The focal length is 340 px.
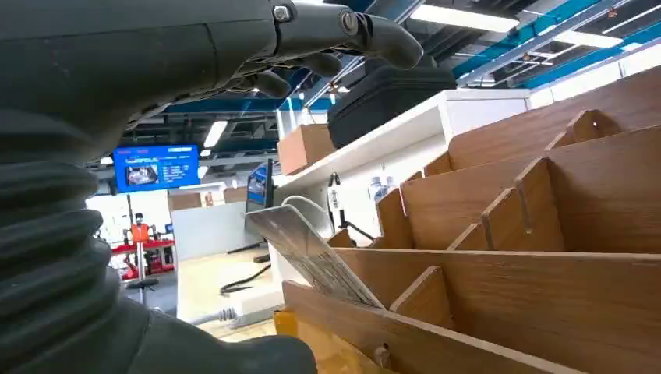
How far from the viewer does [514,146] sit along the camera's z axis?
223 millimetres

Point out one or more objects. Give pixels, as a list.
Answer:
- clear-wrapped card [311,253]

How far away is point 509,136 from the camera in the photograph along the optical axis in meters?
0.225

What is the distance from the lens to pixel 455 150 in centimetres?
25.6

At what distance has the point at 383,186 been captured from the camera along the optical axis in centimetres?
96.8

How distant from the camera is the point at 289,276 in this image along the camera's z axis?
38.5 centimetres

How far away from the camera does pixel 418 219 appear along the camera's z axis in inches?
9.00

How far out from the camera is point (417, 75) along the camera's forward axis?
0.714 metres
